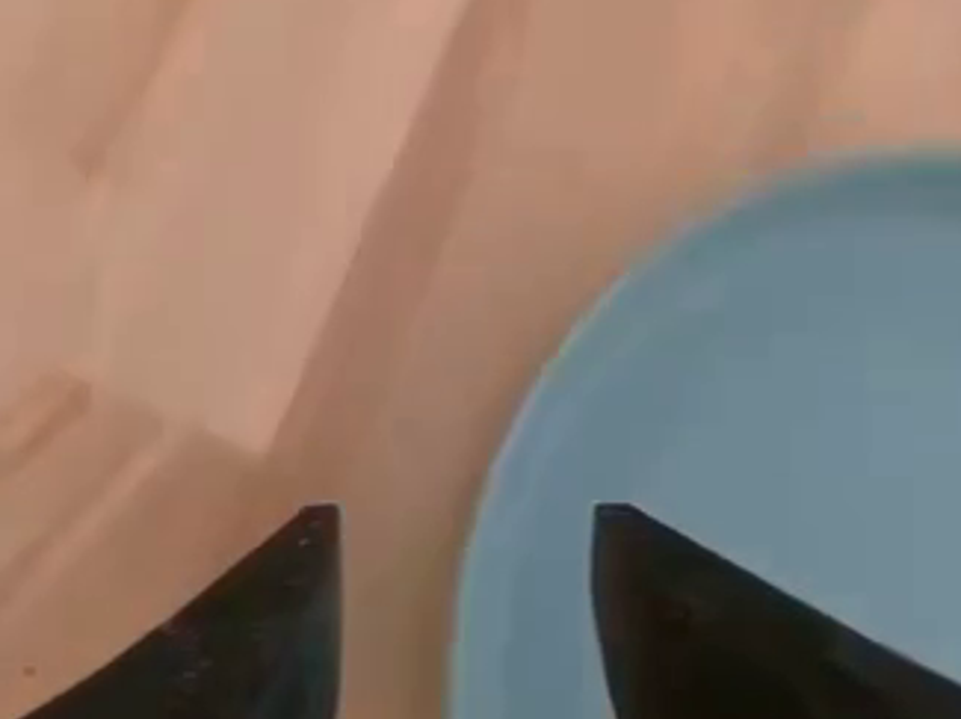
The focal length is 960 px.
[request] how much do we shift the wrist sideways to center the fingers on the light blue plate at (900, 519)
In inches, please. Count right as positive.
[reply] +3.0
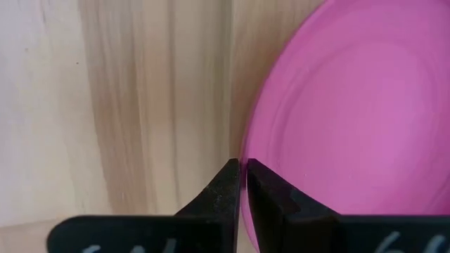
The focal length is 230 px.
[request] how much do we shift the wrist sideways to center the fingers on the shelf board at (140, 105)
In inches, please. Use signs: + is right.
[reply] -2.7
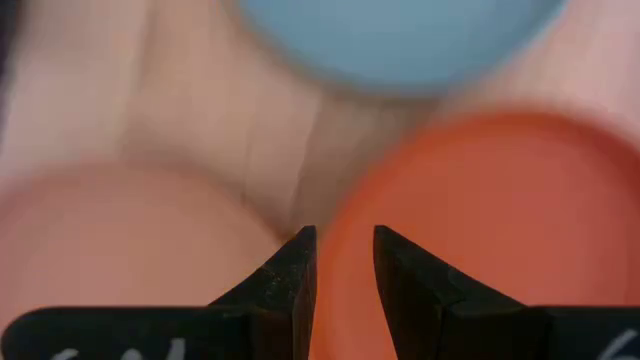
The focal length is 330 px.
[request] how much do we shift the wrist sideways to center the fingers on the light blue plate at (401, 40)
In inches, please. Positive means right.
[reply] +1.1
